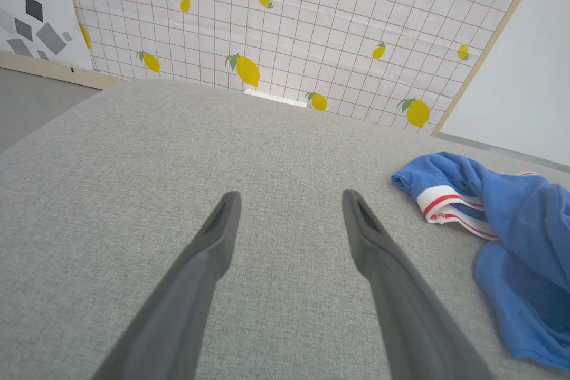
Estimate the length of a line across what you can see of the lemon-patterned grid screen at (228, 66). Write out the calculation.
Physical span ≈ 127.9 cm
Endpoints: (92, 66), (476, 66)
Span in the image = 476 - 92 = 384 px
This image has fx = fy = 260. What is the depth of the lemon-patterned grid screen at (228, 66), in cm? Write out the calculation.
Depth = focal length × physical span / span in the image = 260 × 127.9 / 384 = 86.6 cm
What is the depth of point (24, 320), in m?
0.134
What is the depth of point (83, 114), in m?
0.292
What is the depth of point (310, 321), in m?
0.159
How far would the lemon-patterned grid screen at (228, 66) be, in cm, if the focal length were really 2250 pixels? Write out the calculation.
Depth = focal length × physical span / span in the image = 2250 × 127.9 / 384 = 749.4 cm
